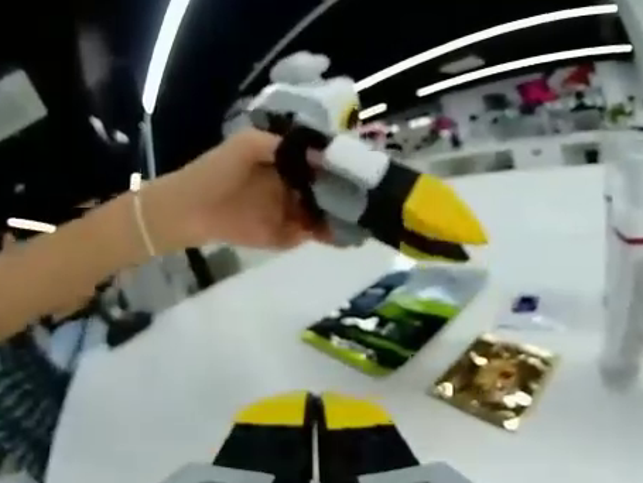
Estimate, in the real 3D scene, the distance from the point at [232, 31] to the point at [410, 271]. Use mm.
Roughly 3484mm.
Estimate, in the real 3D scene, the distance from the point at [119, 431] to the point at [516, 478]. Use mm.
Roughly 293mm.
Estimate, in the real 3D scene, the distance from the point at [259, 55] to the point at [222, 414]. Use mm.
Roughly 4084mm.
